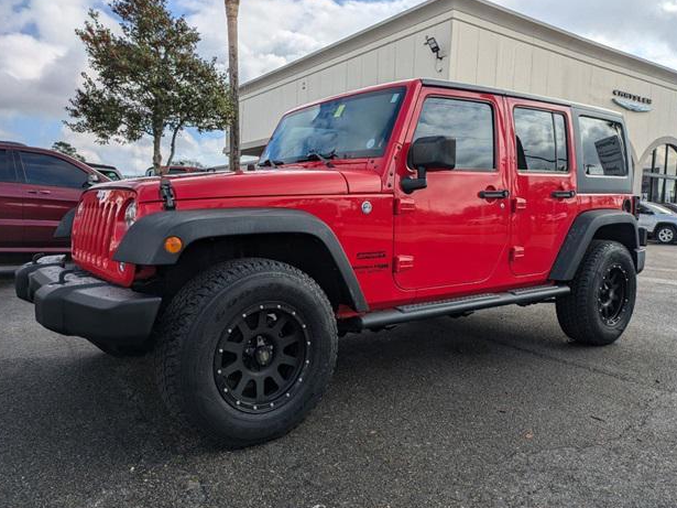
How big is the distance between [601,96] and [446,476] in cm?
2185

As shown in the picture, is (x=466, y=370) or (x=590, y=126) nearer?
(x=466, y=370)

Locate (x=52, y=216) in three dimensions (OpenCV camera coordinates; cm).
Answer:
(-383, -50, 665)

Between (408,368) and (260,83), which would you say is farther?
(260,83)

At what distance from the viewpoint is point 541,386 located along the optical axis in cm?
332

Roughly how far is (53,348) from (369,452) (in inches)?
113

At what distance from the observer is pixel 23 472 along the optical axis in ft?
7.21

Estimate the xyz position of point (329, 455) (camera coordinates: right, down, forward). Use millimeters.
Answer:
(-42, 970, 2396)

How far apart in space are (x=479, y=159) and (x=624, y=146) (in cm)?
207

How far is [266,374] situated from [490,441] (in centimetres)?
119

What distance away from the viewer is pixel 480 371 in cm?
359

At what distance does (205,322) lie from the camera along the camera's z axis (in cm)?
225

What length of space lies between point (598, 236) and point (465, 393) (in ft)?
7.03

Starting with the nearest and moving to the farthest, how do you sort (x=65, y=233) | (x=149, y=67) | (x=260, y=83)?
(x=65, y=233)
(x=149, y=67)
(x=260, y=83)

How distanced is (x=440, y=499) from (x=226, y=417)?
1.01 m

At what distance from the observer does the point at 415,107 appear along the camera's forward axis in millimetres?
3088

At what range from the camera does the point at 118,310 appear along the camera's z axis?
2162 mm

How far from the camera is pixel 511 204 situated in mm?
3536

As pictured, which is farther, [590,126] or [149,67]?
[149,67]

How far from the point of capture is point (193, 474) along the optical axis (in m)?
2.21

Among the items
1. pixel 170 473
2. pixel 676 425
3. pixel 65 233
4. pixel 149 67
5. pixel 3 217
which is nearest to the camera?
pixel 170 473

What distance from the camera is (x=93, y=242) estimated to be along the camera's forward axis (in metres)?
2.85

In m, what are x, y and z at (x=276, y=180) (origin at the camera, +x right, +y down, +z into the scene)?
(-0.32, -0.39, 2.62)
